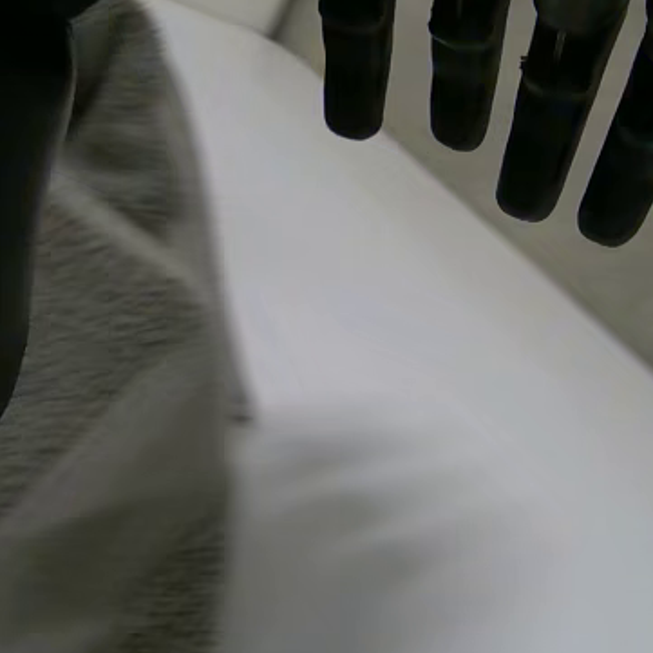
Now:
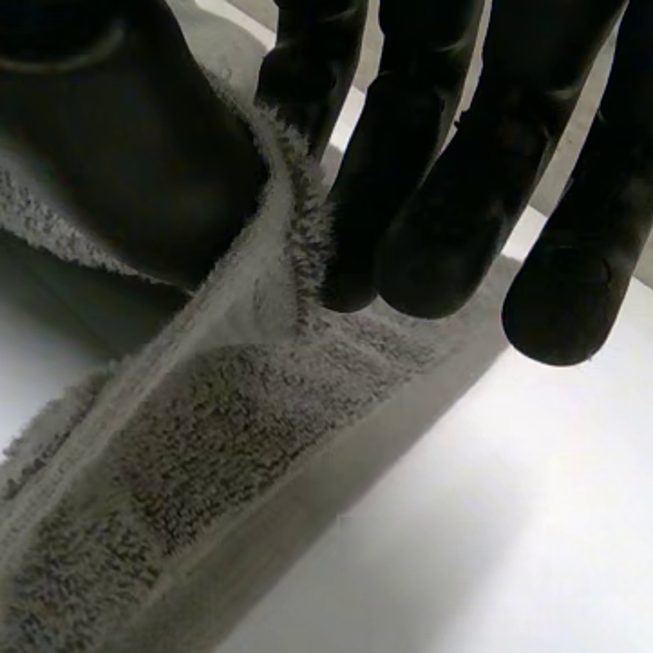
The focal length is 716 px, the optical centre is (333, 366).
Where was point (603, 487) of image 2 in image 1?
out of view
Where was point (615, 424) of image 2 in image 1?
out of view
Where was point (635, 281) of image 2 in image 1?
out of view
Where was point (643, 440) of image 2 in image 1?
out of view
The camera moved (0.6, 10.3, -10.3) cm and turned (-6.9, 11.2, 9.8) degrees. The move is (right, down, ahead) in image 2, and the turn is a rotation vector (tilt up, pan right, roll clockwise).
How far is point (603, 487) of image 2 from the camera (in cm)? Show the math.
Match in image 1: out of view, so can't triangulate
Depth ≈ 27.1 cm
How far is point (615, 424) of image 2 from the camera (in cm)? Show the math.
Match in image 1: out of view, so can't triangulate
Depth ≈ 33.2 cm
